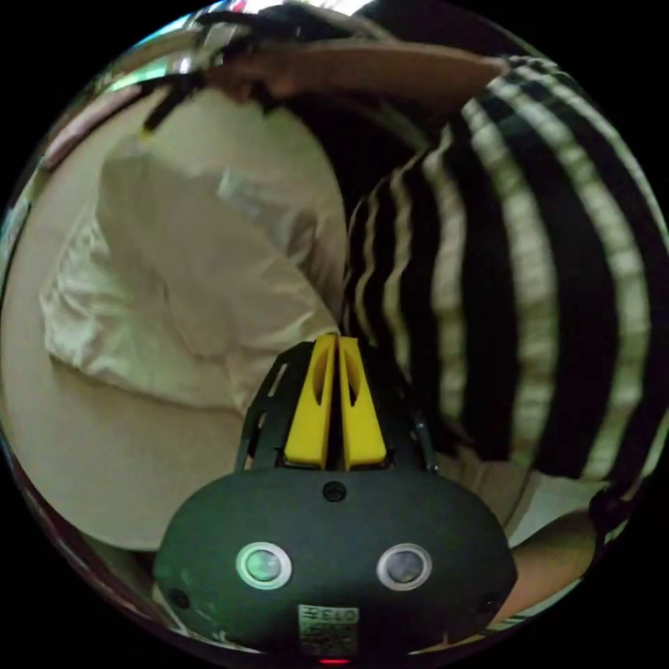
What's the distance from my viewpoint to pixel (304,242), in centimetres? 22.4 centimetres
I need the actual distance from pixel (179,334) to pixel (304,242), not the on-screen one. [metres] 0.174 metres
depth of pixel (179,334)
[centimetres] 14.4 centimetres
